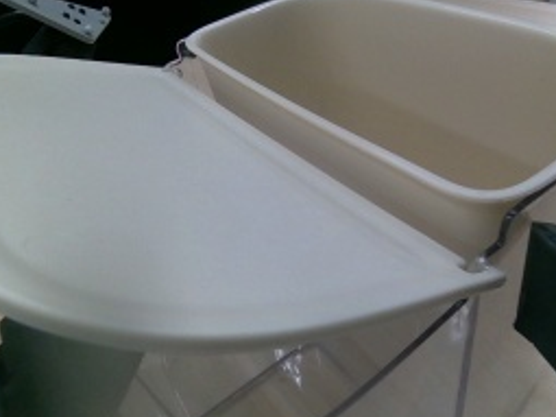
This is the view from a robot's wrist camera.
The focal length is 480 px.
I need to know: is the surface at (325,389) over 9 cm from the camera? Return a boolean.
True
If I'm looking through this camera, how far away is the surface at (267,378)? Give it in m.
Depth: 0.224 m.
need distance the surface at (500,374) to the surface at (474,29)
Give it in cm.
About 11.2 cm apart.
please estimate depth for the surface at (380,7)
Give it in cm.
The surface at (380,7) sits about 19.1 cm away.
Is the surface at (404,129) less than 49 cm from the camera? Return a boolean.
True
